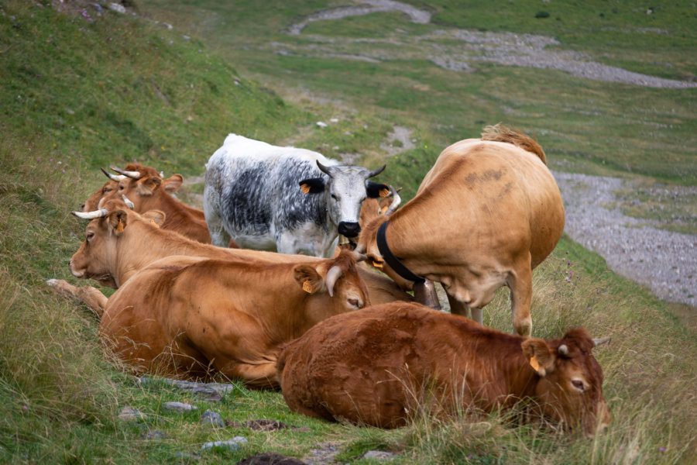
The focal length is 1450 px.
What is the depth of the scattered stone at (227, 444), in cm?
924.2
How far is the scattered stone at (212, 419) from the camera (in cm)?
1019.9
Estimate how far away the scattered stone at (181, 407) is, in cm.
1060.2
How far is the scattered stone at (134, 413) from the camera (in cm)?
999.2
